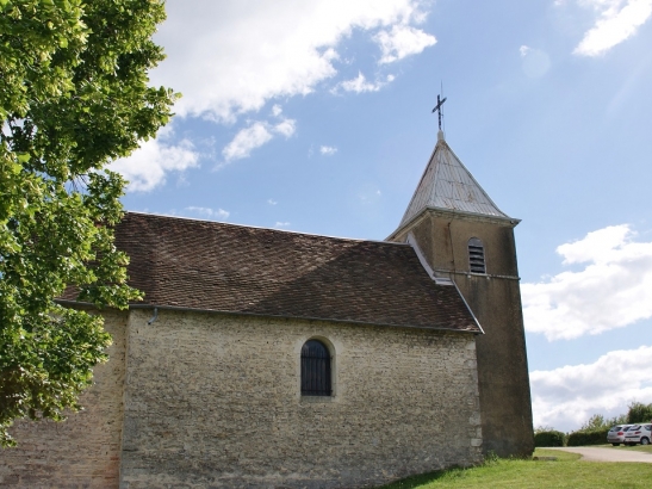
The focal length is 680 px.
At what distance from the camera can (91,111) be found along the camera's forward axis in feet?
29.4

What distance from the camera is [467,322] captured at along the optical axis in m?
19.2

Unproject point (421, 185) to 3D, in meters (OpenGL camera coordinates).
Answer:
(3.38, 2.09, -24.20)

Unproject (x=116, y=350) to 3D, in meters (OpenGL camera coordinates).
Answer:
(-4.85, -2.44, -15.47)

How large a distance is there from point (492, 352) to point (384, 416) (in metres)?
4.82

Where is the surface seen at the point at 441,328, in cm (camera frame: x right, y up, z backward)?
(312, -227, -1846)

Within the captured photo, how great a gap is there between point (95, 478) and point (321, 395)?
18.4 feet

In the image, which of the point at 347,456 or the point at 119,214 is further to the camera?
the point at 347,456

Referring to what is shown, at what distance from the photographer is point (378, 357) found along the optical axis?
17.7 metres

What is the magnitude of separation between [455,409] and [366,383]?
2.66 m

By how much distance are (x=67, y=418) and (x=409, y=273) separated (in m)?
10.8

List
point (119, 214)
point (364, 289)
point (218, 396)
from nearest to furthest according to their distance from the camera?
point (119, 214) → point (218, 396) → point (364, 289)

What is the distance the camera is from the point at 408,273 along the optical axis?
20.9 meters

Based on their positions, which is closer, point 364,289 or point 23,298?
point 23,298

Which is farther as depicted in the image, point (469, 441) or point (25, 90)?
point (469, 441)

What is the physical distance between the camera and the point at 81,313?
10.1 meters

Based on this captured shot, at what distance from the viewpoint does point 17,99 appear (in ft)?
22.9

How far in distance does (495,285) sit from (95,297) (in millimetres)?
14453

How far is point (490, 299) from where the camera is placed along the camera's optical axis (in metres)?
21.3

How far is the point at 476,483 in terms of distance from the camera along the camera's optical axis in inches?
614

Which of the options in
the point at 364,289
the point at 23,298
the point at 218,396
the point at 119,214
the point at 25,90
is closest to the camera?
the point at 25,90

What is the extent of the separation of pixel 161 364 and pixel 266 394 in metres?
2.62

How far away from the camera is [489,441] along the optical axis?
63.0ft
